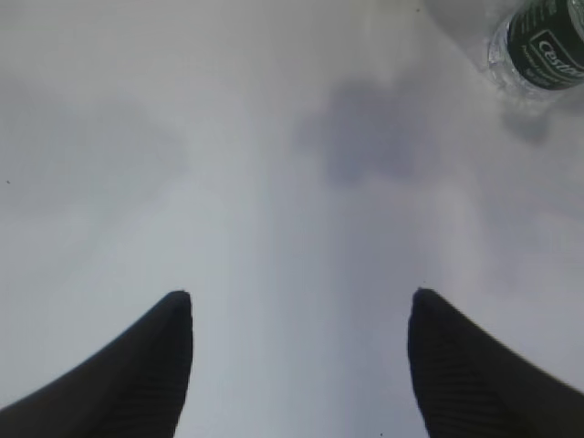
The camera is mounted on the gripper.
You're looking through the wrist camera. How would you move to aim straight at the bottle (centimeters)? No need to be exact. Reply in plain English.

Getting the TCP in line with the bottle takes 13 centimeters right and 6 centimeters up.

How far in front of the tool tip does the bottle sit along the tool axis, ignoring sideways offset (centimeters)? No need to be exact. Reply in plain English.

The fingertips would draw level with the bottle after a forward move of 16 centimeters.

